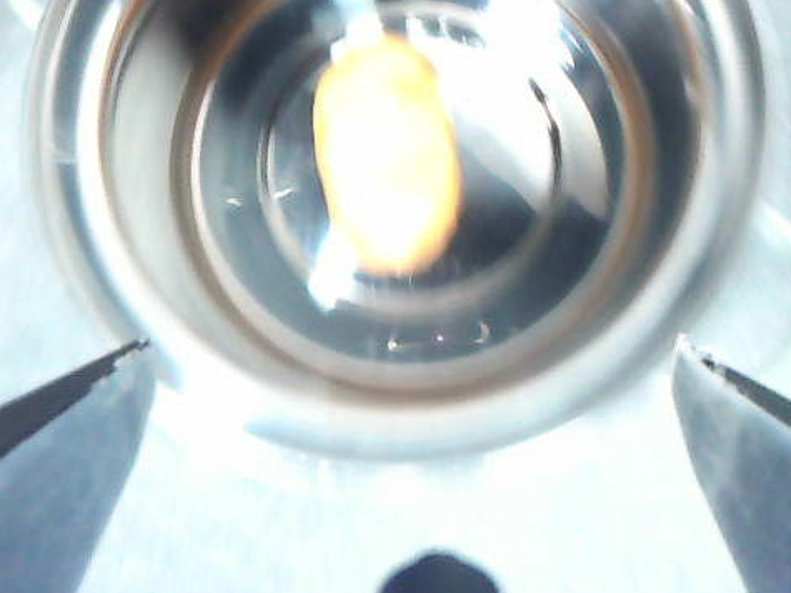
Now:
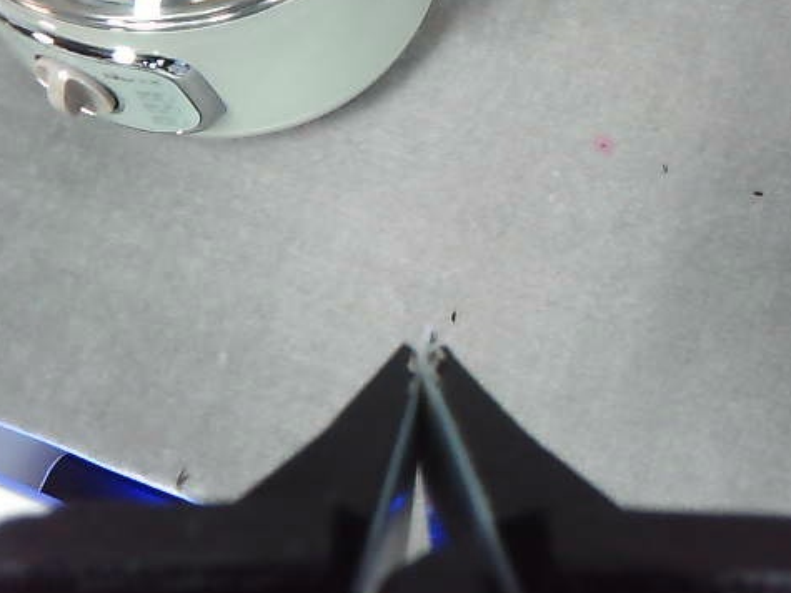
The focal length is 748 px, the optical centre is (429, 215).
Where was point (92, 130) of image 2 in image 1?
hidden
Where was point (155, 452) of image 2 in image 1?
out of view
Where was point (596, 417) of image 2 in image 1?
out of view
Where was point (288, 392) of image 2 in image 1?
out of view
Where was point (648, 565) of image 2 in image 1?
on the gripper
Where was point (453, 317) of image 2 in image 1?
out of view
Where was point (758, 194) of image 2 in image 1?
out of view
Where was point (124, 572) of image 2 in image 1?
on the gripper
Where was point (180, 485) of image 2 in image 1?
out of view
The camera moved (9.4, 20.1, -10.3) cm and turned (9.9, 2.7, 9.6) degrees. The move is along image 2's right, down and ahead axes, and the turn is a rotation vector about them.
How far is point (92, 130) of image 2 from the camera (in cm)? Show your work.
In image 1: hidden, so can't triangulate
Depth by eye ≈ 44.4 cm
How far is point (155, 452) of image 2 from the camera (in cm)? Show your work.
In image 1: out of view, so can't triangulate
Depth by eye ≈ 39.4 cm
